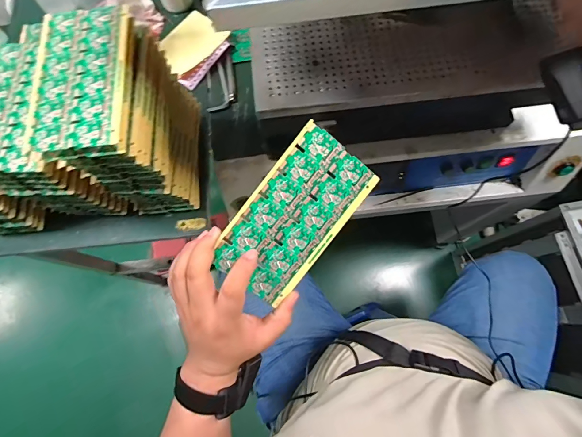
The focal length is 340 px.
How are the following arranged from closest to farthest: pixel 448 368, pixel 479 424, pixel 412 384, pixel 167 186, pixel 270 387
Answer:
pixel 479 424
pixel 412 384
pixel 448 368
pixel 167 186
pixel 270 387

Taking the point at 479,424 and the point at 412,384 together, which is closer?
the point at 479,424

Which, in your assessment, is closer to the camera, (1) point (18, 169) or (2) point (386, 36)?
(1) point (18, 169)

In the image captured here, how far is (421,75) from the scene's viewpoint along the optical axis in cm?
41.1

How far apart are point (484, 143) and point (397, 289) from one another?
0.804 meters

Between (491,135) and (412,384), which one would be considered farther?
(491,135)

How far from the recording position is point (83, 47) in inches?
14.44

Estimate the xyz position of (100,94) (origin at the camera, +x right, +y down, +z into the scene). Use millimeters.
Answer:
(-198, -128, 349)

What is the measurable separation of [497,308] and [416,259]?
26.33 inches

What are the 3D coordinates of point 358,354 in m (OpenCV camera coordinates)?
(0.091, 0.183, 0.451)

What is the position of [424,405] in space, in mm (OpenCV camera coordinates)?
(129, 181, 324)

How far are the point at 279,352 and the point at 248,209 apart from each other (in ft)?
1.143

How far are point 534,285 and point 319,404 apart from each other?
0.541 m

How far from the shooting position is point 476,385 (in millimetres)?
355

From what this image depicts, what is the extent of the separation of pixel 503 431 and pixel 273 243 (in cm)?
25.3

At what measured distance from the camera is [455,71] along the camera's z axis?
16.16 inches

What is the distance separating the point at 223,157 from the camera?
2.007ft

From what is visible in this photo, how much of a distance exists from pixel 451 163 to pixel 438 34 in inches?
12.09

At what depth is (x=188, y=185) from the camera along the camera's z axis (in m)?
0.509

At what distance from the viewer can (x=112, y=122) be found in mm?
336

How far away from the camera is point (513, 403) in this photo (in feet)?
1.002

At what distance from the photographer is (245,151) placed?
61.6 cm

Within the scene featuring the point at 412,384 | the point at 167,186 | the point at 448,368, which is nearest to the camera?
the point at 412,384
